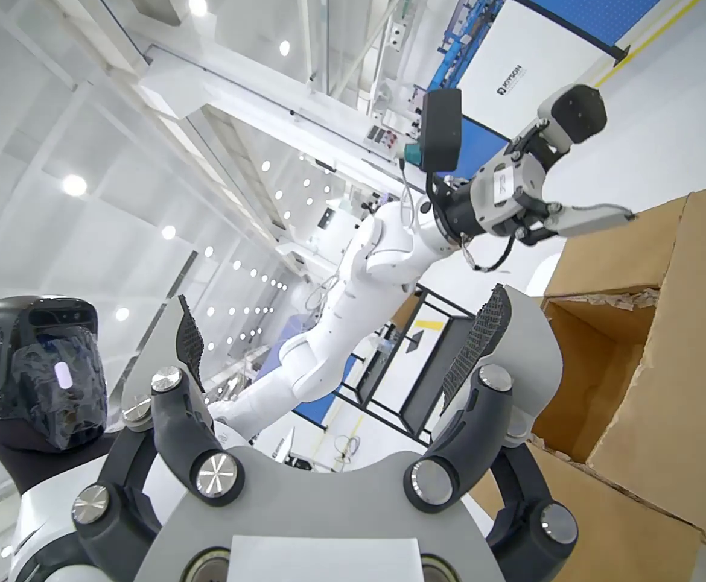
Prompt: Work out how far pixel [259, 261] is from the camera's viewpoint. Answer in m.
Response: 7.06 metres.

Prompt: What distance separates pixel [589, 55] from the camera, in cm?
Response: 227 centimetres.

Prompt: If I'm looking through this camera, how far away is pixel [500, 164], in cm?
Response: 29 centimetres.

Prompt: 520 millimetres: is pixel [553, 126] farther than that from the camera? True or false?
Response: False.

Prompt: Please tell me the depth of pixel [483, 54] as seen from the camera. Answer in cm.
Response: 272 centimetres.

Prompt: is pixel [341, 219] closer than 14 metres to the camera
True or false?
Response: True.

